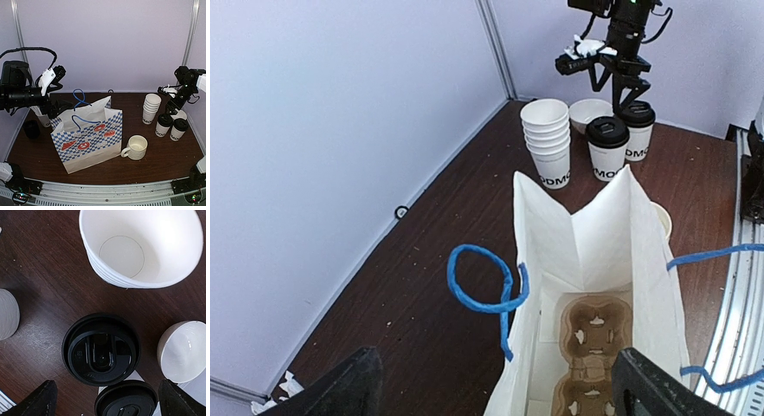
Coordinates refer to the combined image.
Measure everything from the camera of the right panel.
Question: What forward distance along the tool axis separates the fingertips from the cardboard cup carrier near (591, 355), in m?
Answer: The cardboard cup carrier near (591, 355): 0.205 m.

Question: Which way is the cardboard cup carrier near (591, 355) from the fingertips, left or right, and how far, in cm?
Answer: About 14.0 cm to the right, I think.

